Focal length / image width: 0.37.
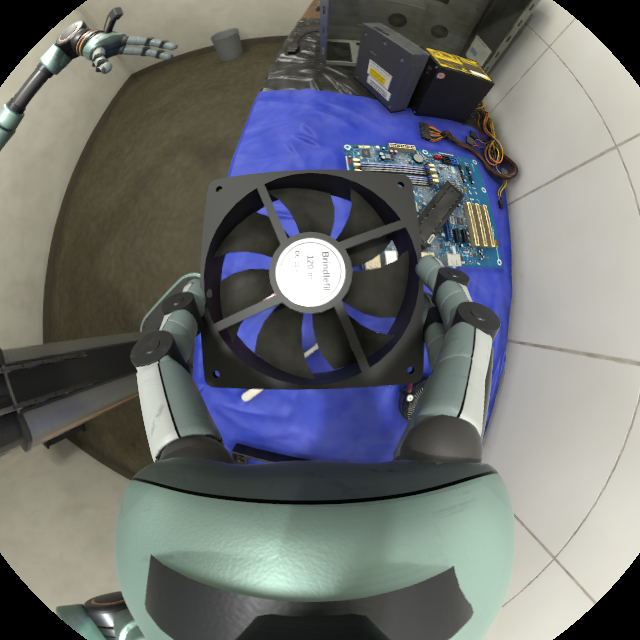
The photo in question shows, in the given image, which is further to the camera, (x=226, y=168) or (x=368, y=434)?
(x=226, y=168)

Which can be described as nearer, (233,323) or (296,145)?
(233,323)

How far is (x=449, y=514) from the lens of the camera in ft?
0.074

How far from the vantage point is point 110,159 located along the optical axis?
105.6cm

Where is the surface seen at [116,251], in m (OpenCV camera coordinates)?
(-1.297, -0.437, 1.087)

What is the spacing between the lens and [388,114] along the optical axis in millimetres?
353

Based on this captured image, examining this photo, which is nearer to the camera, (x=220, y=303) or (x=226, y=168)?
(x=220, y=303)

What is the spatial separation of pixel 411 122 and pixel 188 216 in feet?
3.868

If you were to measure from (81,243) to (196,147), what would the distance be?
1138 mm

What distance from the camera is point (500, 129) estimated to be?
0.319 meters

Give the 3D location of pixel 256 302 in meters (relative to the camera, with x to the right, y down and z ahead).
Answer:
(-0.034, -0.009, 0.124)

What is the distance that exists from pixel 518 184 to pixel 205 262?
1.864 ft

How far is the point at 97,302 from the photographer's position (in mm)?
1097

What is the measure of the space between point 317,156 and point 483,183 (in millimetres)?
344

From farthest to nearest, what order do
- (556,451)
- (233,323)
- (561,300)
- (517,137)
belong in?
(517,137), (561,300), (556,451), (233,323)

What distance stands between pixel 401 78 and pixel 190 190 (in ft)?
4.088

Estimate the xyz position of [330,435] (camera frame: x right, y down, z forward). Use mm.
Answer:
(18, 197, 375)

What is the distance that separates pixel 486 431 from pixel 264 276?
0.516 metres

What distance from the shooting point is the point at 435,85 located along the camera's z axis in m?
0.253

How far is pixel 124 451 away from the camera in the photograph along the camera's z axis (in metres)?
1.134

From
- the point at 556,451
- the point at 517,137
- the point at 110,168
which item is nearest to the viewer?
the point at 556,451

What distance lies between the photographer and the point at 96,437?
1.131 m

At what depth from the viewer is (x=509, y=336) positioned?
0.363 m
